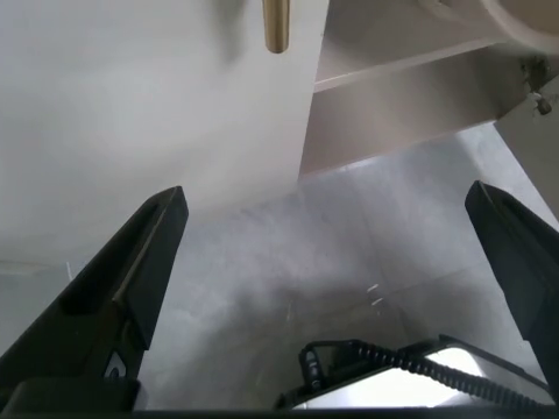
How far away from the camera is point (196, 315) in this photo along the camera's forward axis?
0.684 m

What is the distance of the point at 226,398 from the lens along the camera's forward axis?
66.7cm

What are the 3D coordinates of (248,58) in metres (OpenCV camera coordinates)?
(-0.018, -0.091, 0.233)

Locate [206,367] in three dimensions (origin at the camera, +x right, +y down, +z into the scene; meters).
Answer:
(-0.127, 0.278, 0.673)

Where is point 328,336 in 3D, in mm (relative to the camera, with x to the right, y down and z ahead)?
(90, 232, 685)

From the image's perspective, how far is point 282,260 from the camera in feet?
2.306

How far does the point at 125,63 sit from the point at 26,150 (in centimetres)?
10.2

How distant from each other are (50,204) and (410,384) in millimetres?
450

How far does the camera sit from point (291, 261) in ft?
2.307

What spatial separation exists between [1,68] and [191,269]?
1.802 ft

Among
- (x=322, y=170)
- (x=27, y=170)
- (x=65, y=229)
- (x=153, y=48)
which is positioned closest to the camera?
(x=153, y=48)

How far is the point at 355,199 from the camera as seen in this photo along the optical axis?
2.379ft

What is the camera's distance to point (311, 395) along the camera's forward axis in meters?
0.484

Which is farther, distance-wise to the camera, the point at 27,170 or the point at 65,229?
the point at 65,229

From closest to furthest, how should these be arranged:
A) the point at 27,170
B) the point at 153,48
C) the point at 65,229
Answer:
the point at 153,48 → the point at 27,170 → the point at 65,229

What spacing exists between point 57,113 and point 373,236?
1.931 feet

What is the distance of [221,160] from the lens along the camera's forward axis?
39.0cm

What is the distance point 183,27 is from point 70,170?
0.552 ft

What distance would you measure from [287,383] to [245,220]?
0.987ft

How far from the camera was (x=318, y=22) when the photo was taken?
218mm

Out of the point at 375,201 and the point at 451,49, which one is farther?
the point at 375,201

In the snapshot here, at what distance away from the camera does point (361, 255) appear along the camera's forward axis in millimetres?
707

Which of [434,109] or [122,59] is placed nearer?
[122,59]
